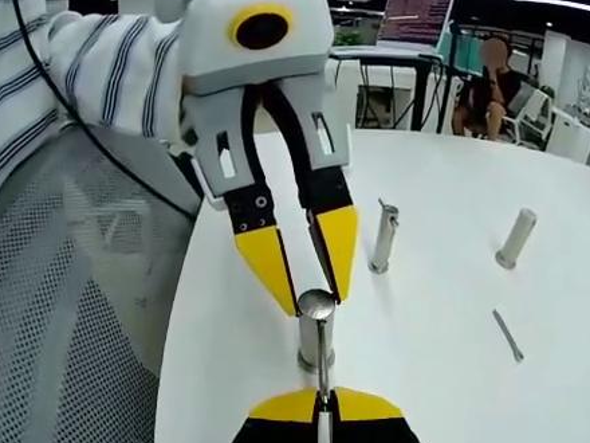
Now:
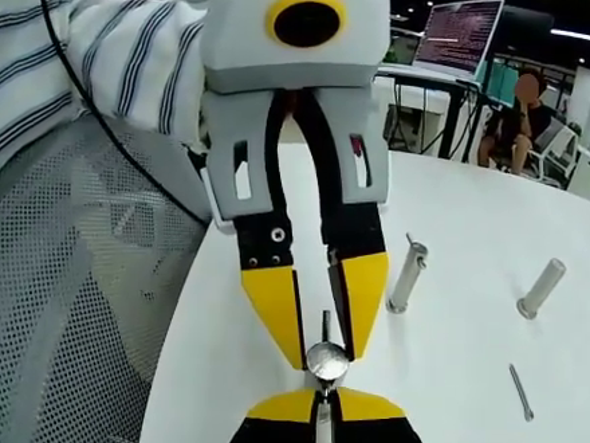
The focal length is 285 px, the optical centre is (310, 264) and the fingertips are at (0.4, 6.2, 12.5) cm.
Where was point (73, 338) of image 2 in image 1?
[82, 340]
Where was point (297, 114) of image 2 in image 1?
[265, 103]
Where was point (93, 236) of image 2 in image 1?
[88, 244]
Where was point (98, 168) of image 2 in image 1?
[88, 177]
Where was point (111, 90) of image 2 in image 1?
[95, 102]
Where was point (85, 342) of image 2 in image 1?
[94, 345]
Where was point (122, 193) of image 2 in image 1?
[107, 204]
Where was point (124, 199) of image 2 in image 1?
[109, 209]
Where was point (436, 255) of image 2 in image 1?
[411, 219]
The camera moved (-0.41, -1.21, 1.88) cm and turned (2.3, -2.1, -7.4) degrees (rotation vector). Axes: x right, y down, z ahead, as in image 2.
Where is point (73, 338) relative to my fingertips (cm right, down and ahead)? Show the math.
Same point in image 1: (82, 340)
Lens distortion: too large to triangulate
Depth by eye ≈ 14.1 cm
Right of the camera ≈ -16.5 cm
Down from the camera ≈ 5.2 cm
Offset = (right, down, depth) − fingertips = (-16.5, 5.2, 14.1) − (0.4, 6.2, 12.5) = (-16.9, -1.0, 1.6) cm
Between the fingers? no
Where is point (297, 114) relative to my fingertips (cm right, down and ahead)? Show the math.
Same point in image 1: (265, 103)
Lens distortion: too large to triangulate
Depth by eye ≈ 13.2 cm
Right of the camera ≈ -0.7 cm
Down from the camera ≈ -7.7 cm
Offset = (right, down, depth) − fingertips = (-0.7, -7.7, 13.2) − (0.4, 6.2, 12.5) = (-1.1, -13.9, 0.7) cm
Between the fingers? no
